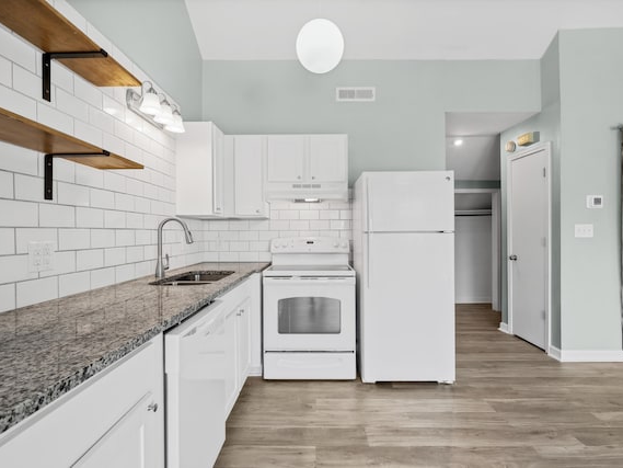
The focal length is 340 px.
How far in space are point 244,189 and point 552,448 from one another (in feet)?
9.49

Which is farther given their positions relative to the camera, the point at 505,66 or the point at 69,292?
the point at 505,66

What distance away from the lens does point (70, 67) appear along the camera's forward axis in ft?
5.20

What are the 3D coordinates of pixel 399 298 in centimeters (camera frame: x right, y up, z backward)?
(70, -52, -274)

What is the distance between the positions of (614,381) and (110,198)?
3.95m

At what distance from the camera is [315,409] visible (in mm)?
2371

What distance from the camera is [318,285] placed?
2810 millimetres

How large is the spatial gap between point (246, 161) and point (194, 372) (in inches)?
88.8

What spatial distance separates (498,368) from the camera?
305 cm

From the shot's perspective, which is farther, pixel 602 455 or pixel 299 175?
pixel 299 175

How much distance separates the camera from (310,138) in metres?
3.19

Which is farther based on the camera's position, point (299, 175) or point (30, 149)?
point (299, 175)

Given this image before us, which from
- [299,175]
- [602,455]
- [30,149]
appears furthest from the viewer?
[299,175]

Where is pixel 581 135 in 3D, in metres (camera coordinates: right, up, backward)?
(2.57, 0.94, -3.25)

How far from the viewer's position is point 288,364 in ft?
9.22

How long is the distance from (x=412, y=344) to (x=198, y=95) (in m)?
3.09

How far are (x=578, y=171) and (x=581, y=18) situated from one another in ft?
4.67

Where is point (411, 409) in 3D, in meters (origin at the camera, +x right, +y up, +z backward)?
(0.69, -1.22, -2.38)

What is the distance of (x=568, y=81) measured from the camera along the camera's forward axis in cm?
326

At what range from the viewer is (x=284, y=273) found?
283 centimetres

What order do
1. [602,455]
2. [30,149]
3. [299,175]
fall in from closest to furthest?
[30,149] → [602,455] → [299,175]

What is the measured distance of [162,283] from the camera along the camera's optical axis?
218 centimetres

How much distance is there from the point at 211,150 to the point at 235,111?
857 millimetres
